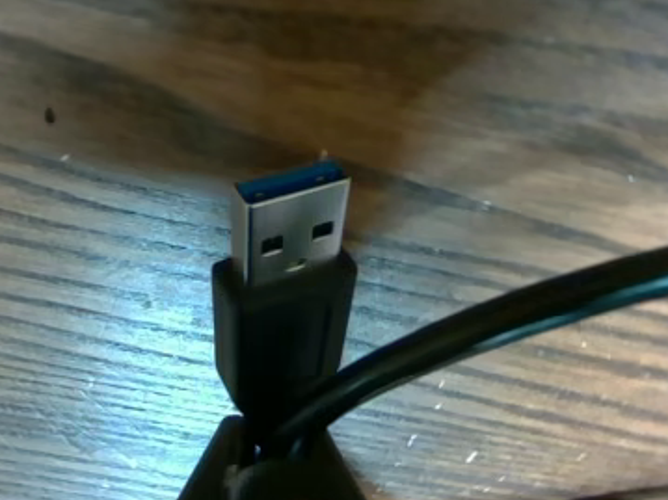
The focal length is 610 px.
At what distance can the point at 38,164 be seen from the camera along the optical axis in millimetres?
79

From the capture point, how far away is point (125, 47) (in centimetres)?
7.1

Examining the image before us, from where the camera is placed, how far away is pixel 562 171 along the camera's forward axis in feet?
0.28

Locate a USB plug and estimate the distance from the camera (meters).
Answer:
(291,244), 0.078 meters

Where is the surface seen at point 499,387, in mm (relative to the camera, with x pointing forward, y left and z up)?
(108, -28, -24)

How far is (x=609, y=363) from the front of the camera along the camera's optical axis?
0.11 m

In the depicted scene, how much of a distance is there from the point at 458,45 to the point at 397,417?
0.219 ft

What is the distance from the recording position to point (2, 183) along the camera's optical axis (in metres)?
0.08

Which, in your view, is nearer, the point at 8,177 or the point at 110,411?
the point at 8,177

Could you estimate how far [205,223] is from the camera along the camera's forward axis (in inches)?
3.38

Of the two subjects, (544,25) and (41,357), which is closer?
(544,25)

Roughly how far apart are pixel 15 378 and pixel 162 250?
40 millimetres

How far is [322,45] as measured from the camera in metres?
0.07

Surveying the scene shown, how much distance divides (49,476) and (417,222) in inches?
3.56

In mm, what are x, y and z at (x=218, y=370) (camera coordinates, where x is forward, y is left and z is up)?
(93, 18, -19)

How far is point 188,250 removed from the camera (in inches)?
3.48

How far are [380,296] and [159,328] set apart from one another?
0.118 feet
